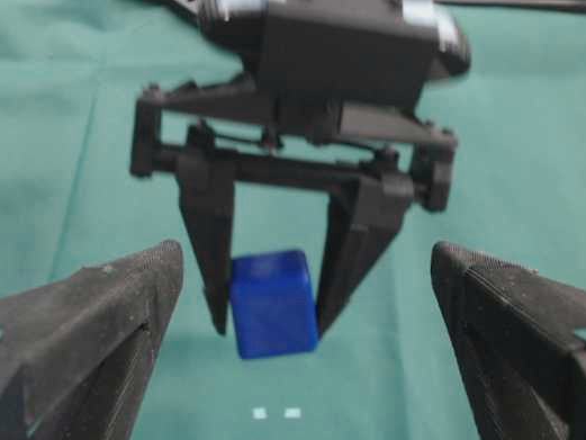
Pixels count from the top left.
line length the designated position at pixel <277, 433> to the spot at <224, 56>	34.4 centimeters.
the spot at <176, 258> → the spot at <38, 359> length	6.8 centimeters.
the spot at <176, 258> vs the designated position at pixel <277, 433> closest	The spot at <176, 258>.
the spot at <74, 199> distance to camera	53.6 centimeters.
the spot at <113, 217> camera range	52.7 centimeters.
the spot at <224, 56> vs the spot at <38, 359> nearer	The spot at <38, 359>.
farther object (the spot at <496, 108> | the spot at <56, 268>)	The spot at <496, 108>.
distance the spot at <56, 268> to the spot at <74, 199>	6.1 centimeters.
